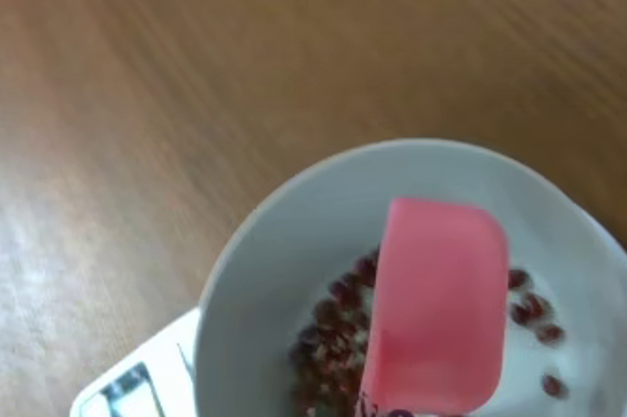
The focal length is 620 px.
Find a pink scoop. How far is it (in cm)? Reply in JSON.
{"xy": [435, 361], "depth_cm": 10.7}
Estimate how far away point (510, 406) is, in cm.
18.8
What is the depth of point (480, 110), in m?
0.290
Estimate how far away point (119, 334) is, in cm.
28.9
